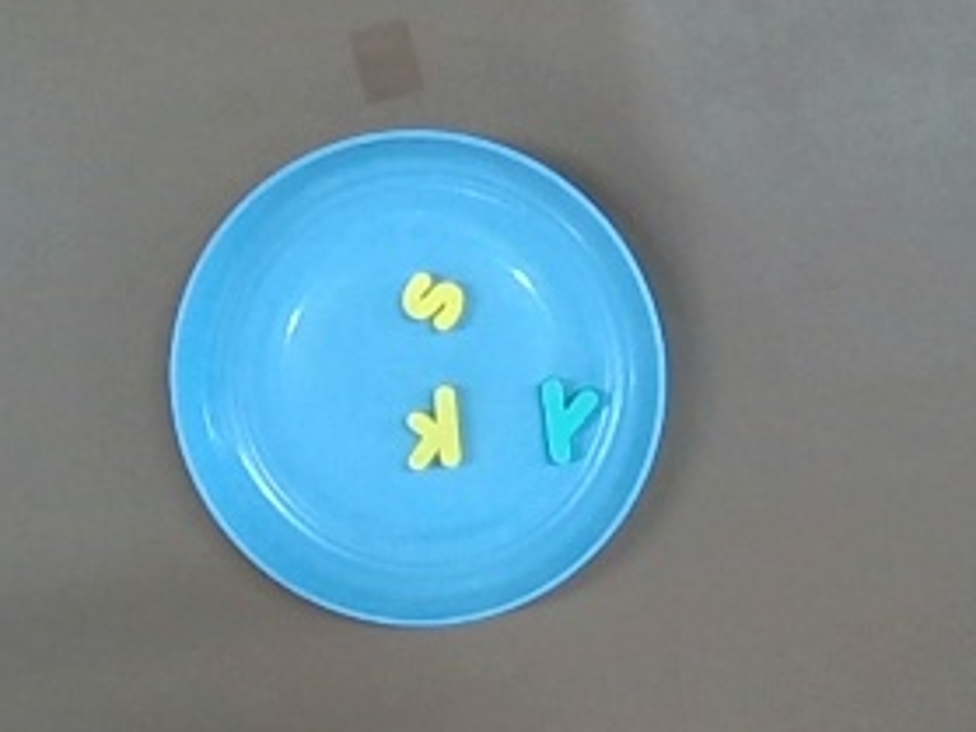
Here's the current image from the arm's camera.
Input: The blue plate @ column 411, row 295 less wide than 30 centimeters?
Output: yes
